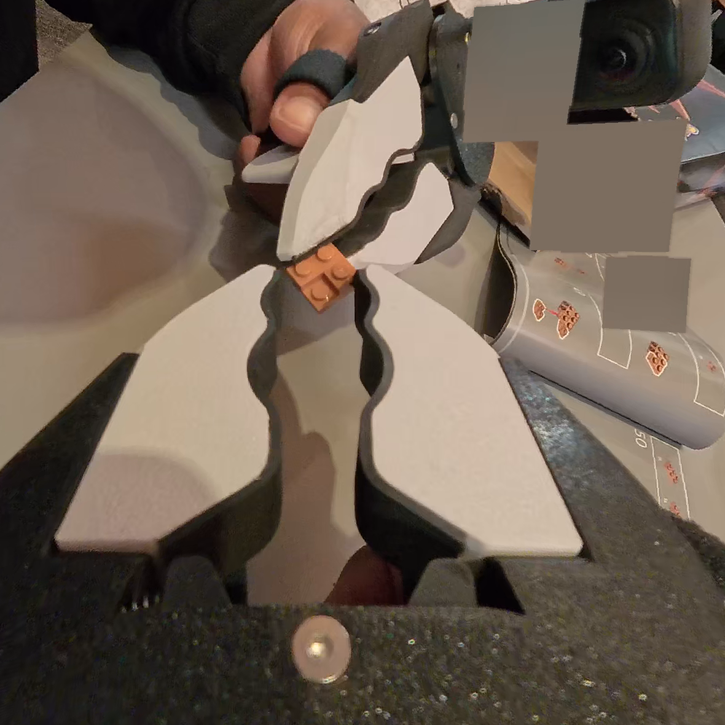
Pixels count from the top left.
**Tell me the distance between the camera and the spot at pixel x=173, y=467. In inches, please.**
Its depth is about 2.9 inches.

**Tell me the distance between the camera and the spot at pixel x=298, y=297. In inches, please.**
Its depth is about 9.8 inches.

**Tell me the distance between the camera and the spot at pixel x=398, y=228. In inches, please.**
Its depth is about 6.8 inches.

**Tell me the distance between the camera and the spot at pixel x=133, y=174. In inches, please.**
Its depth is about 9.7 inches.

**Tell me the distance between the camera and the spot at pixel x=303, y=333. In inches, please.**
Its depth is about 9.5 inches.

